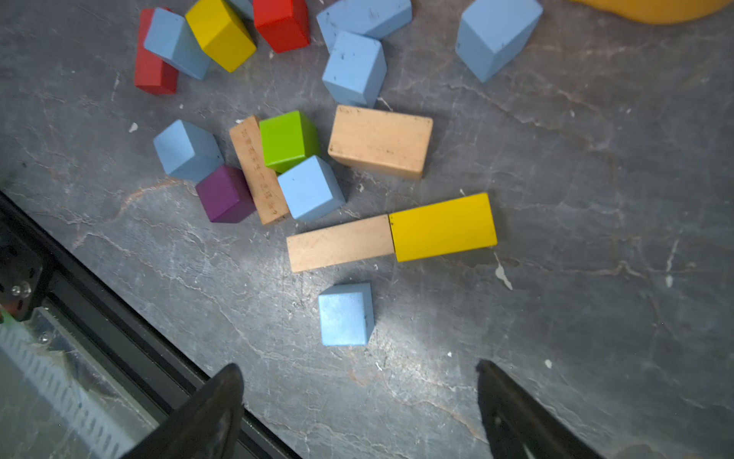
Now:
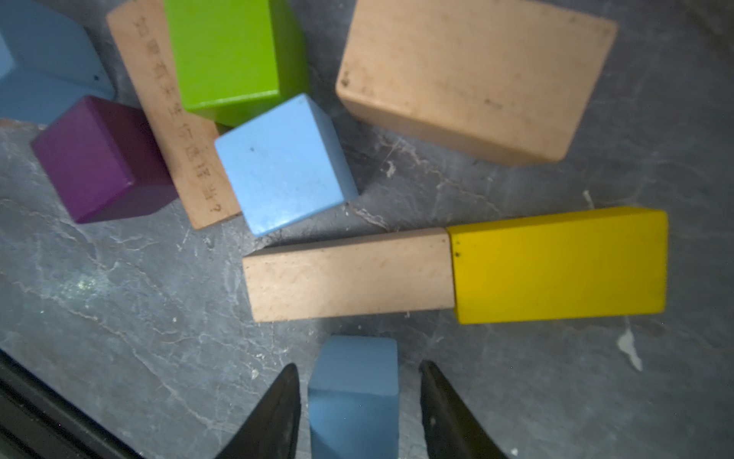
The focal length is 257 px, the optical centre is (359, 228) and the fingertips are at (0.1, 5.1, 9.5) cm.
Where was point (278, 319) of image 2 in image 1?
[304, 269]
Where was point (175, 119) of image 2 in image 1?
[256, 172]
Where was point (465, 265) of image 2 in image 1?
[397, 229]
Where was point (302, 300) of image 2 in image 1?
[317, 256]
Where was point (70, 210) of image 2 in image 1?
[208, 217]
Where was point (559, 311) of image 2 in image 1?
[446, 248]
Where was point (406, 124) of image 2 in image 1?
[360, 164]
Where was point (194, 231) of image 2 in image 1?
[260, 229]
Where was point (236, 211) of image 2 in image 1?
[284, 213]
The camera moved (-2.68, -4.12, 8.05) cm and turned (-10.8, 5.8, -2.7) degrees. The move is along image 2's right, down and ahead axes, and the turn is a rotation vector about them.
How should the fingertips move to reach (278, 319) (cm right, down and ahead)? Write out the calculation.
Match in image 1: (304, 269)
Lens distortion: small
Corrected for the turn = (304, 269) rotated by (10.8, -5.8, 2.7) degrees = (276, 217)
Disparity in y = 217 − 319 = -102 px
Pixels from centre = 217 − 228 = -11 px
Depth = (focal length × move down − pixels from centre × move ahead) ÷ disparity = (257 × (-4.12) − (-11) × 8.05) ÷ (-102) = (-1058.84 − (-88.55)) ÷ (-102) = -970.29 ÷ (-102) = 9.5 cm
Right of the camera ≈ -3.0 cm
Down from the camera ≈ 3.2 cm
From the fingertips = (right, down, depth) − fingertips = (-3.0, 3.2, 9.5) − (0.1, 5.1, 9.5) = (-3.1, -1.9, 0.0) cm
Between the fingers? maybe
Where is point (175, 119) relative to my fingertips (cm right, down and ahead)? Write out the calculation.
Match in image 1: (256, 172)
Lens distortion: small
Corrected for the turn = (256, 172) rotated by (10.8, -5.8, 2.7) degrees = (221, 108)
Disparity in x = 221 − 175 = 46 px
Pixels from centre = 221 − 359 = -138 px
Depth = (focal length × move right − pixels from centre × move ahead) ÷ disparity = (257 × (-2.68) − (-138) × 8.05) ÷ 46 = (-688.76 − (-1110.9)) ÷ 46 = 422.14 ÷ 46 = 9.2 cm
Right of the camera ≈ -6.6 cm
Down from the camera ≈ -3.6 cm
From the fingertips = (right, down, depth) − fingertips = (-6.6, -3.6, 9.2) − (0.1, 5.1, 9.5) = (-6.7, -8.7, -0.3) cm
Between the fingers? no
